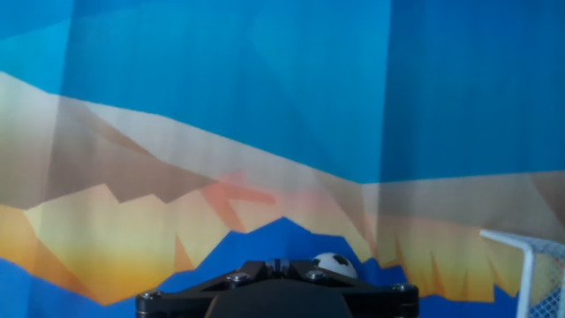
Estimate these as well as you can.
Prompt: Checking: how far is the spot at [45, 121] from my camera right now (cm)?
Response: 28.1 cm.

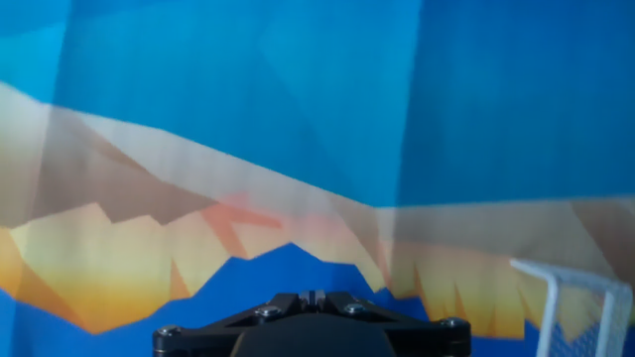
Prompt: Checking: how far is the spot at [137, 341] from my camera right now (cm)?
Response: 28.4 cm.

